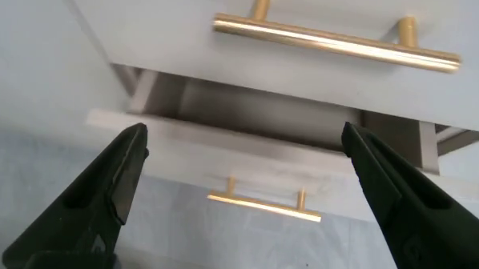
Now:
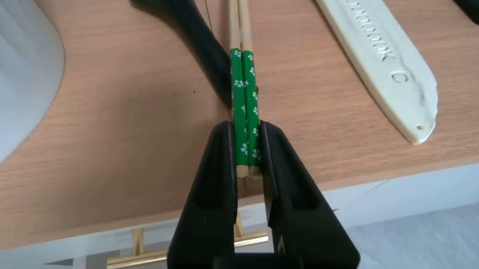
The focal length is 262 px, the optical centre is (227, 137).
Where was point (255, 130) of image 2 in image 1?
moved
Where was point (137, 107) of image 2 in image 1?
out of view
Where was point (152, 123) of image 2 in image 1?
out of view
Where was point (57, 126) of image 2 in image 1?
out of view
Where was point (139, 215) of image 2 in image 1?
moved
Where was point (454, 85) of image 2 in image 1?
out of view
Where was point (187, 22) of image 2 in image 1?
out of view
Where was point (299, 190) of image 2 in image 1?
on the gripper
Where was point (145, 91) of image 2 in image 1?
out of view
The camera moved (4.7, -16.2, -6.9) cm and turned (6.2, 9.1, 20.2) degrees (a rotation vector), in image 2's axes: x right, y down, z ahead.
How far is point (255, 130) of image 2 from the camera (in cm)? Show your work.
Same point in image 1: it moved, so can't triangulate
Estimated depth ≈ 12.5 cm
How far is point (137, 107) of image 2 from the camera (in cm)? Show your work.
Same point in image 1: out of view, so can't triangulate
Estimated depth ≈ 17.2 cm
